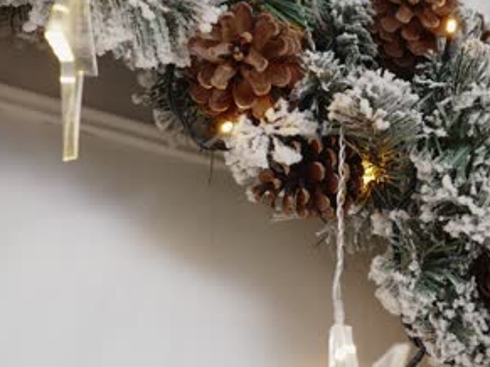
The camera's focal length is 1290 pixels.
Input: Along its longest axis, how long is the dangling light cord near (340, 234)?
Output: Measured along its longest side, the dangling light cord near (340, 234) is about 9.3 centimeters.
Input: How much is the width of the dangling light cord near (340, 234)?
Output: The dangling light cord near (340, 234) has a width of 0.3 centimeters.
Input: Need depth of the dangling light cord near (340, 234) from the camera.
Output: The range from the camera to the dangling light cord near (340, 234) is 63.8 centimeters.
